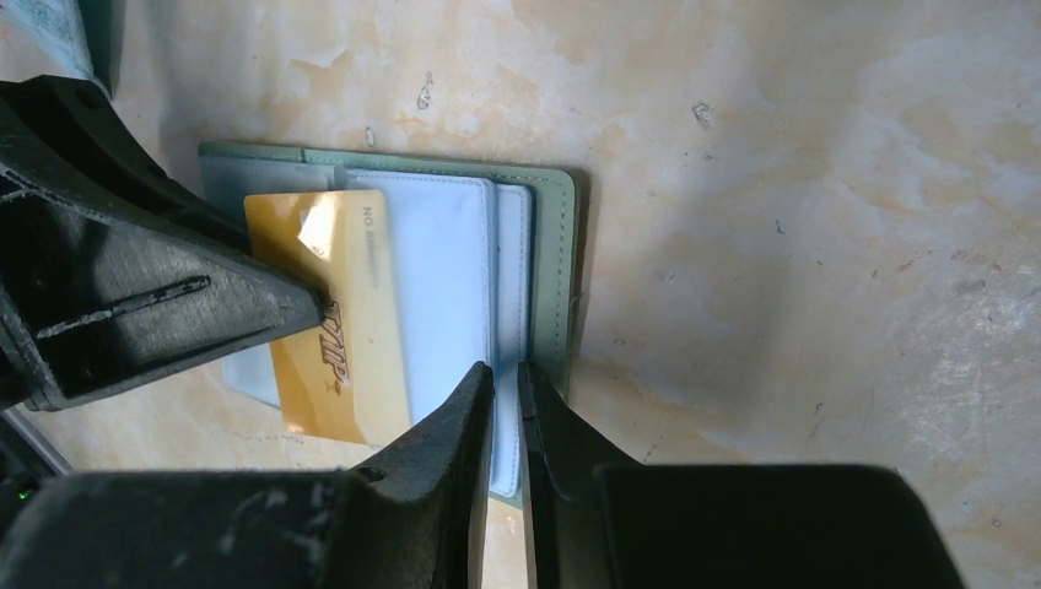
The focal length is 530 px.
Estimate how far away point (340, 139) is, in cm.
17.4
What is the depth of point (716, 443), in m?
0.134
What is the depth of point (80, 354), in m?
0.163
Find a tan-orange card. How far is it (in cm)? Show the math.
Position in the image: (319, 236)
Opposite edges: (314, 192), (340, 439)
Apparent size = sqrt((340 - 314)^2 + (439 - 192)^2) = 248 px
True size: about 8.4 cm
Depth = focal length * true size / apparent size = 530 * 8.4 / 248 = 18.0 cm
